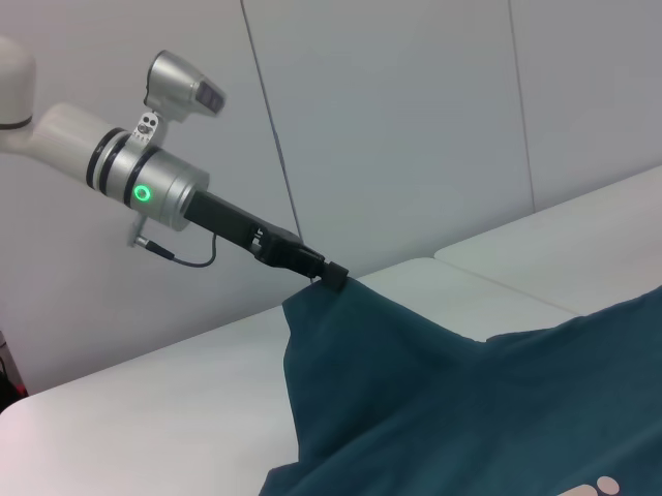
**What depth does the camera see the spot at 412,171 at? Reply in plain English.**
Relative to the camera, the spot at 412,171 sits at a depth of 92.4 centimeters.

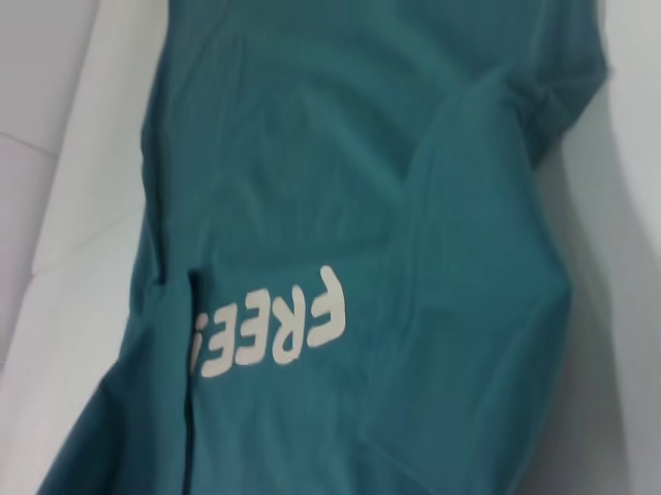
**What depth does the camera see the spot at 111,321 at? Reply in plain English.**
Relative to the camera, the spot at 111,321 sits at a depth of 65.1 centimeters.

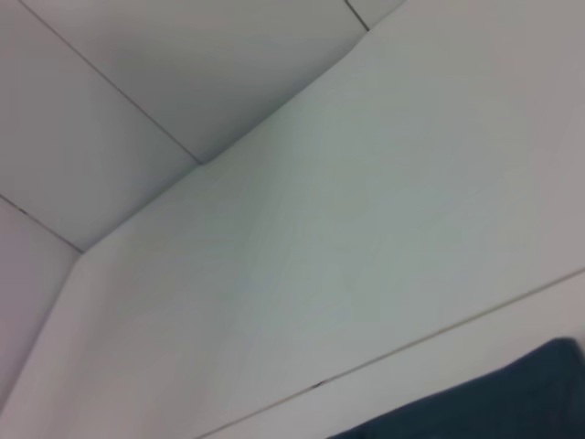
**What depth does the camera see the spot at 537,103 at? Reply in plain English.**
Relative to the camera, the spot at 537,103 sits at a depth of 48.0 centimeters.

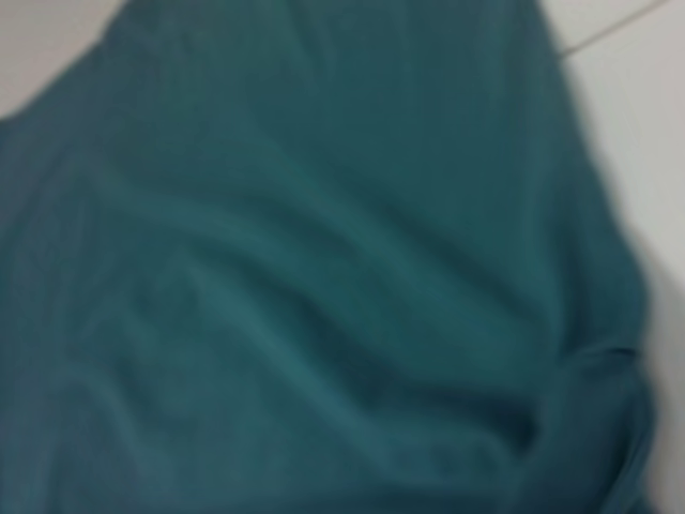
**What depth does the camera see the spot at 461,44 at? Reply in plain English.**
Relative to the camera, the spot at 461,44 sits at a depth of 32.5 centimeters.

